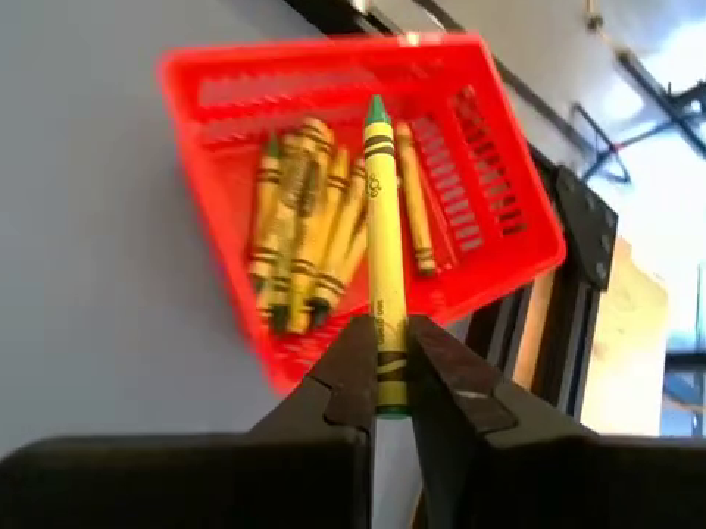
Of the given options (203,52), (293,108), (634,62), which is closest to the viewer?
(203,52)

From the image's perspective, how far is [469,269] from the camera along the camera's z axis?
0.238 m

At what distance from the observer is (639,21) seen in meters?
2.408

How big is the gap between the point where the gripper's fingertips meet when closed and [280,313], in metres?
0.094

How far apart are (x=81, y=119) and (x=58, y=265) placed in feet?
0.192

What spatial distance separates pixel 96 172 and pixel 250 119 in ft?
0.210

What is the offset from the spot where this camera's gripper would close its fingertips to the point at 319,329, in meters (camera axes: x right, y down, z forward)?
(-0.023, 0.010, 0.095)

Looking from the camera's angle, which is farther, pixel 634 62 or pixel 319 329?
pixel 634 62

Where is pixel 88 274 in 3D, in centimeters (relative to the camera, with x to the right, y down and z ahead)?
(-9.7, 0.3, 17.4)

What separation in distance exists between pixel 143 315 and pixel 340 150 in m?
0.112

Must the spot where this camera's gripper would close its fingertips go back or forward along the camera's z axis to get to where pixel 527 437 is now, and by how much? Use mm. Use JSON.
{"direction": "back", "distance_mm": 51}

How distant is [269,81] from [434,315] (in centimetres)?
11.1

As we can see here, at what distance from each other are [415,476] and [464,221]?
0.131 m

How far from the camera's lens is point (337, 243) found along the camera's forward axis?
0.211 metres

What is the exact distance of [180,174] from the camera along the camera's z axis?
200mm

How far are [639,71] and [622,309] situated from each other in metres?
2.461

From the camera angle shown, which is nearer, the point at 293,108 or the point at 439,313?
the point at 439,313

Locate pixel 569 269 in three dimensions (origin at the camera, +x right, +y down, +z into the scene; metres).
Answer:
(0.134, 0.003, 0.296)

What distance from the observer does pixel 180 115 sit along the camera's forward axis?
5.63 inches

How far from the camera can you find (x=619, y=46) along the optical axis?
2.259 meters

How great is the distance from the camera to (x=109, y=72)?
0.194m

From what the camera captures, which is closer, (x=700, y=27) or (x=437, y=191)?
(x=437, y=191)

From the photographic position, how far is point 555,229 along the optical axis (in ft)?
0.727

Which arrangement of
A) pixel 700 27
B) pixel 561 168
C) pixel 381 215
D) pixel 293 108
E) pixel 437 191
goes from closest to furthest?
pixel 381 215, pixel 293 108, pixel 437 191, pixel 561 168, pixel 700 27

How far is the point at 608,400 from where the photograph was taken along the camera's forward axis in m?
0.300

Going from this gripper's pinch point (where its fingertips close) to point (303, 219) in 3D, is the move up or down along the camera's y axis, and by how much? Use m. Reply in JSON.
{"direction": "up", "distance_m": 0.037}

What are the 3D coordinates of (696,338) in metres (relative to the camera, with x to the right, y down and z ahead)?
(1.450, 0.313, 2.023)
